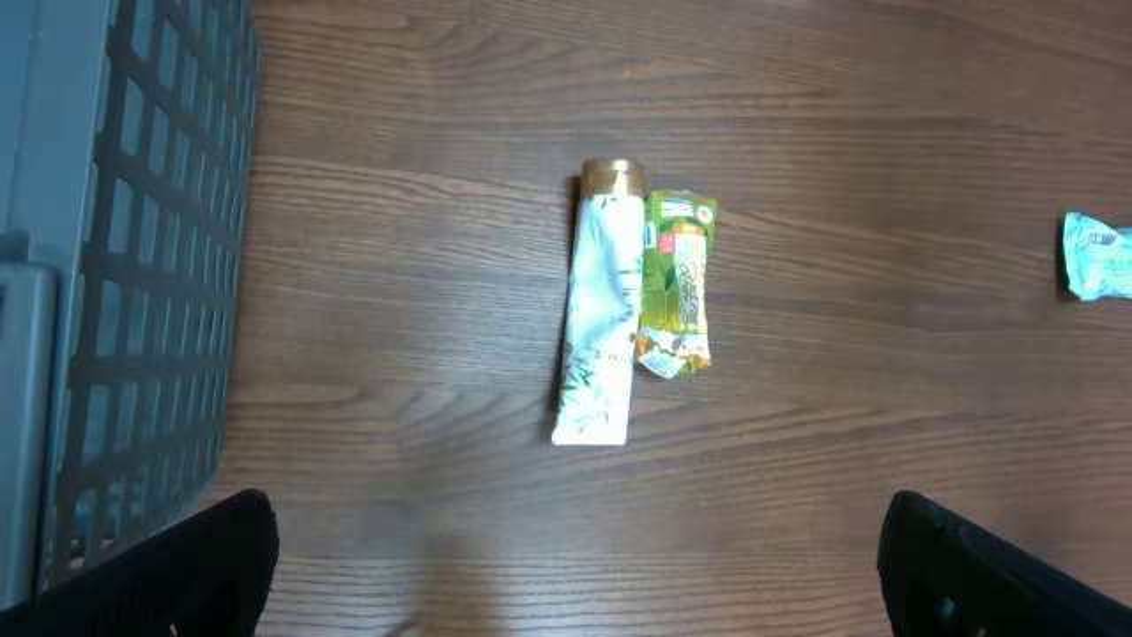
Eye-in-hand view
[request] Splitting the image with a vertical line between the teal packet at column 1099, row 245 and the green packet at column 674, row 354, is the green packet at column 674, row 354 in the left or right part?
[reply] left
[request] If you average the pixel positions of the teal packet at column 1099, row 245 and the green packet at column 674, row 354, is the result to the right or left of the green packet at column 674, row 354?
[reply] right
